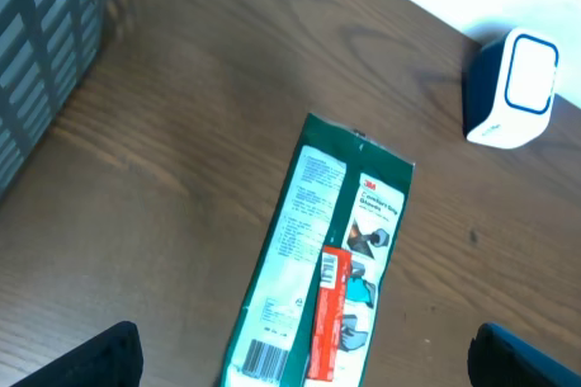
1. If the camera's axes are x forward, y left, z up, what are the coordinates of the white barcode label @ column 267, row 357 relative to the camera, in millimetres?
[367, 32, -140]
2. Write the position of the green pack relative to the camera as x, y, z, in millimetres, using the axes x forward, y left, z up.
[431, -44, 13]
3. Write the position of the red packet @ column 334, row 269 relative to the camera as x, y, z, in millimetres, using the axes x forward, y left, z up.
[404, -31, -68]
